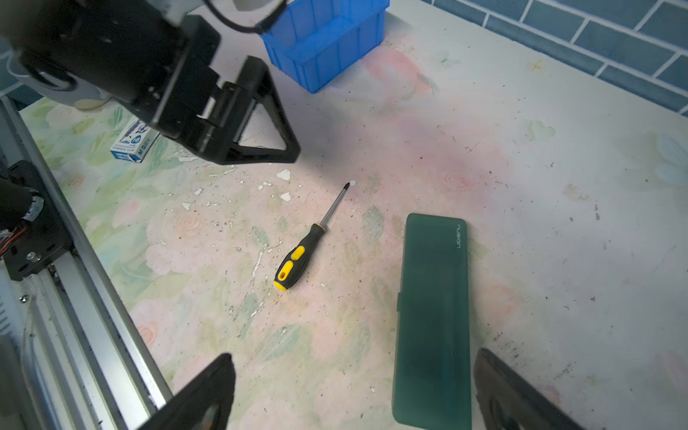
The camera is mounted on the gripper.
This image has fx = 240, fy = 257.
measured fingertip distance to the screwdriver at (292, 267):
194 mm
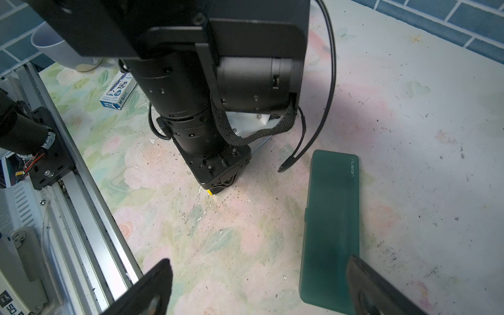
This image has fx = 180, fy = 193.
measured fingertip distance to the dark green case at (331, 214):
183 mm
